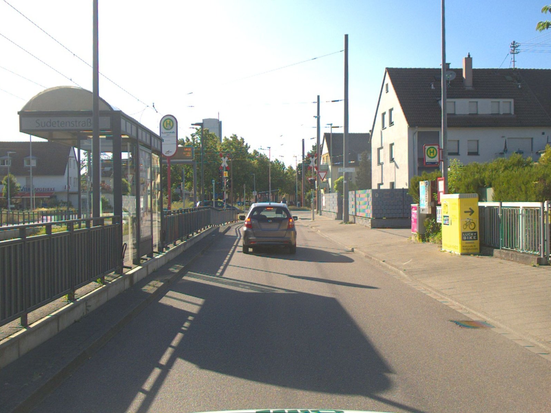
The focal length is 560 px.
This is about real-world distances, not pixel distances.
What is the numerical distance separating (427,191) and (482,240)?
11.6 feet

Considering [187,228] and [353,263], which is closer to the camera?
[353,263]

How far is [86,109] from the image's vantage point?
949 cm

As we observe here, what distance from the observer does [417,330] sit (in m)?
6.85

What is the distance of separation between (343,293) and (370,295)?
50 cm

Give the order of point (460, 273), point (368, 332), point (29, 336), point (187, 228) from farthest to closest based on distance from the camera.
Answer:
point (187, 228)
point (460, 273)
point (368, 332)
point (29, 336)

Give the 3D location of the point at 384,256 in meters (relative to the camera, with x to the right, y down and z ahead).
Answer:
(2.96, 1.30, 15.13)

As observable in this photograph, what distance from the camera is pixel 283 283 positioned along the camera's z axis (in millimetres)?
10947

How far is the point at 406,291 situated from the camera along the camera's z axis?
32.8 ft

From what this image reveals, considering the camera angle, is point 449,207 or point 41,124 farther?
point 449,207

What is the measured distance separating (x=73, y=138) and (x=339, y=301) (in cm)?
603

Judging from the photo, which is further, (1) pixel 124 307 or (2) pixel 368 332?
(1) pixel 124 307

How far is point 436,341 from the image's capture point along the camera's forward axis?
6372 millimetres

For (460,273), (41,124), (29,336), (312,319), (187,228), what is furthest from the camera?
(187,228)

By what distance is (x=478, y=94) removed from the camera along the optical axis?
43.8 m

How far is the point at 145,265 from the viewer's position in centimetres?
1066

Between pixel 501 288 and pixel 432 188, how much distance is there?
28.6 ft

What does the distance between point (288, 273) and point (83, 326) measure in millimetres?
6466

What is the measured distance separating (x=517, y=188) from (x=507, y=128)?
31272 millimetres

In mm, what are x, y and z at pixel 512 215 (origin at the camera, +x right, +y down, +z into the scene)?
(5638, 197, 13285)

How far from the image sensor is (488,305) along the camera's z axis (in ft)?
27.4

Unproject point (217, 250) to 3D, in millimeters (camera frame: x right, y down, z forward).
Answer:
(-1860, 1341, 17887)

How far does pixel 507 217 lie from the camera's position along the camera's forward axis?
13540 millimetres
